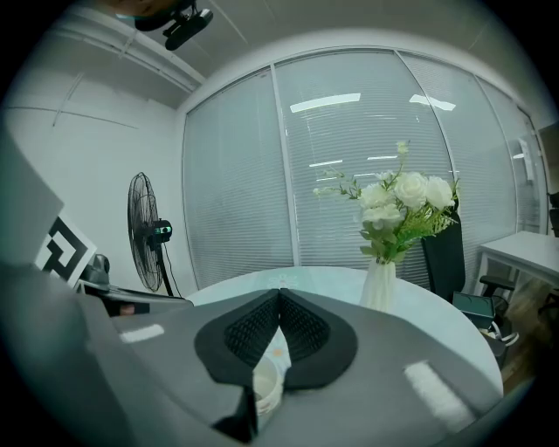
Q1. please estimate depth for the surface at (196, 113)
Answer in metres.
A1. 1.035 m.

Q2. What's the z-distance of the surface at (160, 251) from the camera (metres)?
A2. 0.740 m.

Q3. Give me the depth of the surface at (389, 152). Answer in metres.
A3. 0.567 m.

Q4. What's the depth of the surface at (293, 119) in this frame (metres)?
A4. 0.729 m.

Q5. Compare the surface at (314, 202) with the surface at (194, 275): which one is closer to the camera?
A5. The surface at (314, 202).

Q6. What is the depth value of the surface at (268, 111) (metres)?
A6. 0.784 m.

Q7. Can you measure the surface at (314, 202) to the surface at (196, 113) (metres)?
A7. 1.560 m.

